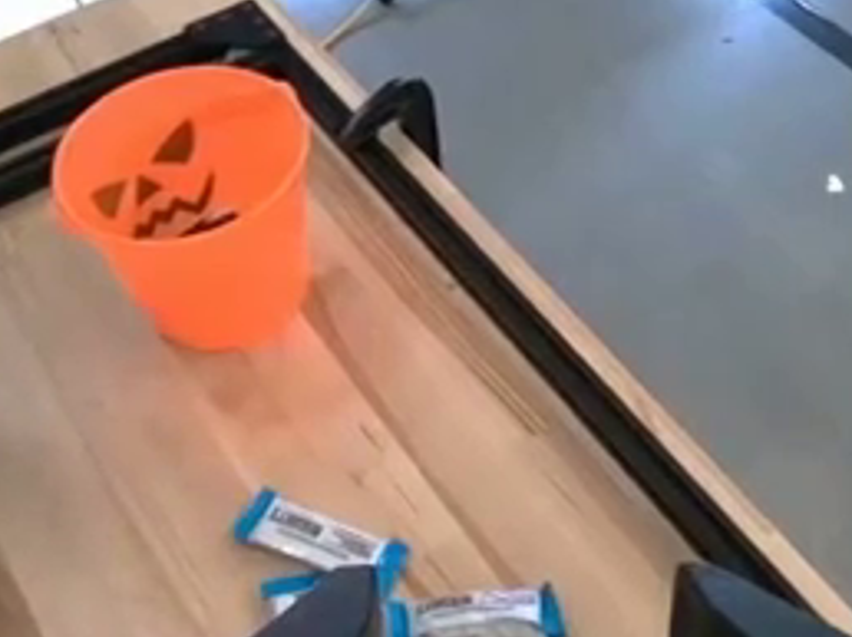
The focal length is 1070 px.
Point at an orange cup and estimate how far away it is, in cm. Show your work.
Location: (179, 193)
Edge pixels: (181, 67), (181, 341)
Size in the image = 341 − 67 = 274 px
Real size ≈ 16.9 cm
Depth = focal length × real size / size in the image = 1070 × 16.9 / 274 = 66.0 cm
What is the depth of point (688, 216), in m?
1.894
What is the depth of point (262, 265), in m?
0.622
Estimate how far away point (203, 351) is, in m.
0.676
